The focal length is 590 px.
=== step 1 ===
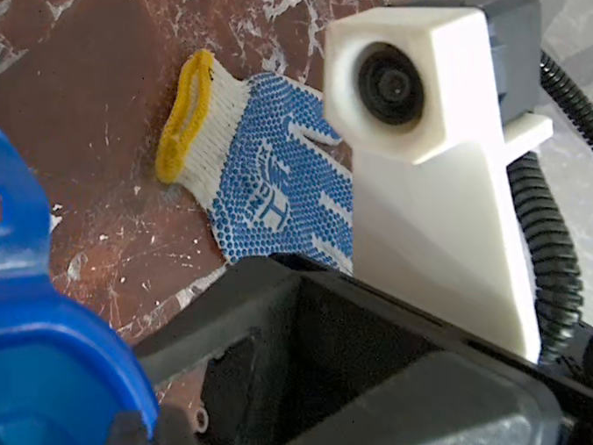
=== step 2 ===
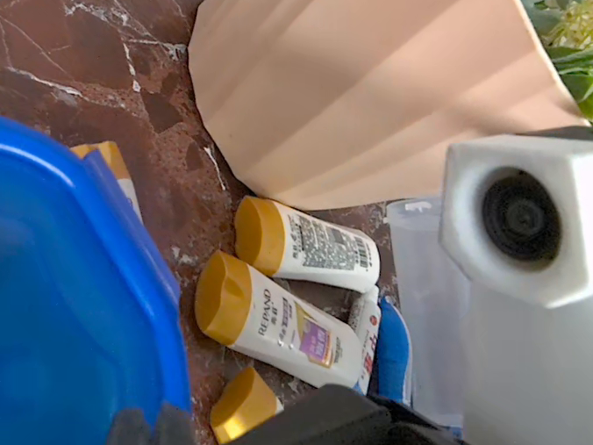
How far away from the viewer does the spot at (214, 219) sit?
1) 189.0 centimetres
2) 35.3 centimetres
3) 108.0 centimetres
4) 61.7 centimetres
2) 35.3 centimetres
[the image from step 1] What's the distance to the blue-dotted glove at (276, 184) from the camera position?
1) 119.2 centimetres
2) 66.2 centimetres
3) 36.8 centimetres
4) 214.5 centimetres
3) 36.8 centimetres
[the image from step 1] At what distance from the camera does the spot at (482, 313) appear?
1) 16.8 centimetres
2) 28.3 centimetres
1) 16.8 centimetres
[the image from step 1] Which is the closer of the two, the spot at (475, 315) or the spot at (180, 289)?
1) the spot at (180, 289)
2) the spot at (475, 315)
2) the spot at (475, 315)
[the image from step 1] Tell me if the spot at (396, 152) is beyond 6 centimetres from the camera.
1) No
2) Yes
2) Yes
